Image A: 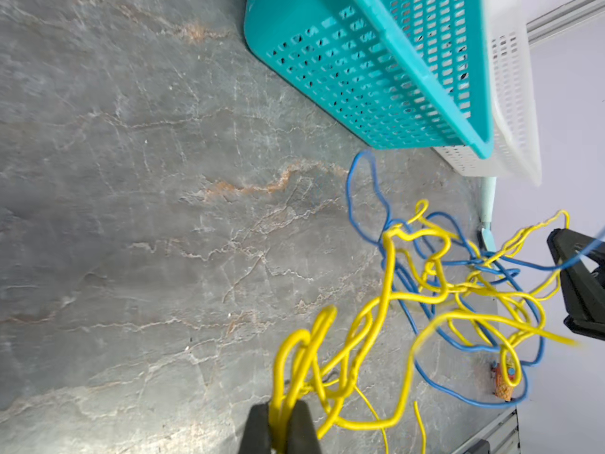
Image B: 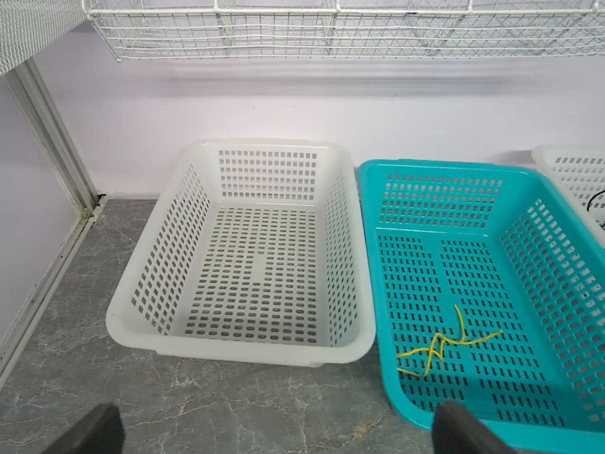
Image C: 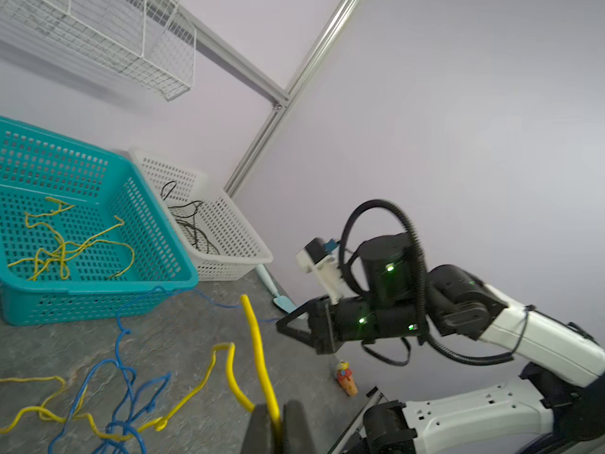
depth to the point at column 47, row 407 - 13 inches
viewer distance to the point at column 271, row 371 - 24 inches
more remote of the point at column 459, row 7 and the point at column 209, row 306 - the point at column 459, row 7
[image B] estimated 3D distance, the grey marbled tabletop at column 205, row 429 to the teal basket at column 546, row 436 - 12 inches
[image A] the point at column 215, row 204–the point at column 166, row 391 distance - 4 inches
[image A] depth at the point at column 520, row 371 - 22 inches
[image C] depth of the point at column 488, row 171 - 31 inches
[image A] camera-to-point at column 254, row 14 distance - 9 inches
